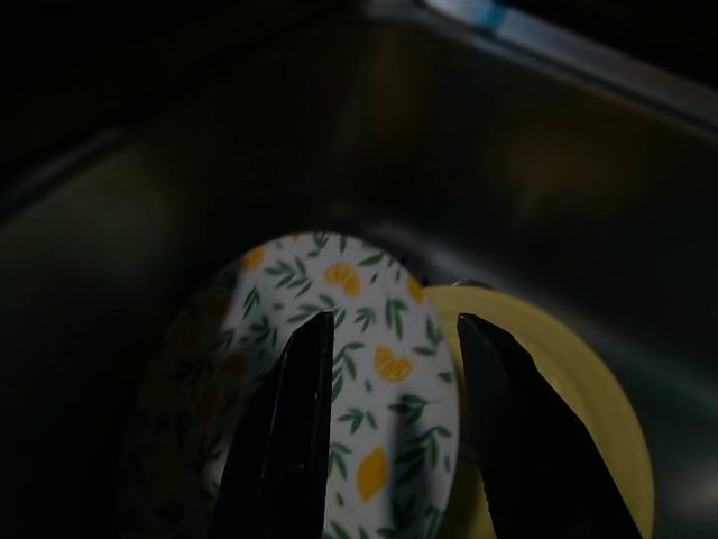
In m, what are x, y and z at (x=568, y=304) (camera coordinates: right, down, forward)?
(0.179, 0.037, 0.384)

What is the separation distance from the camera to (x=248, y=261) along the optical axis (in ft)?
0.86

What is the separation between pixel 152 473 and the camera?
8.23 inches

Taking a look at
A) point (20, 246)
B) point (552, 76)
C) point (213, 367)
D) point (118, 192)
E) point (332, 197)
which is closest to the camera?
point (20, 246)

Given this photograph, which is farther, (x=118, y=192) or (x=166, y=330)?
(x=166, y=330)

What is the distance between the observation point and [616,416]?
0.849ft

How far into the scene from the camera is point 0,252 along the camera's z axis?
14.3 centimetres

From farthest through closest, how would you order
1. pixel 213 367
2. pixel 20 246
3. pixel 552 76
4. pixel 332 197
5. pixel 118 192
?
pixel 332 197 > pixel 552 76 > pixel 213 367 > pixel 118 192 > pixel 20 246

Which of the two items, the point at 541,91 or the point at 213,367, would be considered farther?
the point at 541,91

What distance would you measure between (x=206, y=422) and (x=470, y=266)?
0.27 metres

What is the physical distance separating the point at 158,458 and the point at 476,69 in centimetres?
29.6

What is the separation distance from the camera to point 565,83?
0.29m

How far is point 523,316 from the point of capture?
29.9 cm

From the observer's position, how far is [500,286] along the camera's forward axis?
0.40 metres

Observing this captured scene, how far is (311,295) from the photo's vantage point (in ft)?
0.75

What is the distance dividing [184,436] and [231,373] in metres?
0.04

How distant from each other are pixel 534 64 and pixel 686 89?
0.310ft

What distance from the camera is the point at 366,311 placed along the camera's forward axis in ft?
0.69

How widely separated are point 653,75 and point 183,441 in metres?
0.35

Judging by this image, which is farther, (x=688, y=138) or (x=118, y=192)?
(x=688, y=138)

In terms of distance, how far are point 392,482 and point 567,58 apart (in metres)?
0.28

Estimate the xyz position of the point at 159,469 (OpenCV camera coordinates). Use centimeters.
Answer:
(-9.2, 9.7, 20.9)

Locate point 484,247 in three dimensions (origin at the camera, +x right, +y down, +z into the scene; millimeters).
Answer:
(110, -12, 393)
